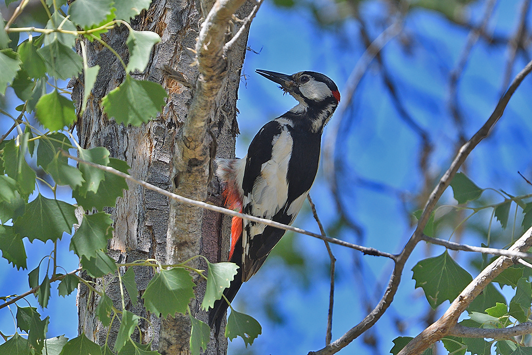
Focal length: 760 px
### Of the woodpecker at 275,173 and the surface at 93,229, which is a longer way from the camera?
The woodpecker at 275,173

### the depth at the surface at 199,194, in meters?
0.380 m

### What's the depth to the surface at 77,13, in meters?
0.332 m

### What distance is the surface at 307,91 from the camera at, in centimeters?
63.0 cm

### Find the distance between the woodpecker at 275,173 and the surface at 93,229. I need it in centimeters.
21.3 cm

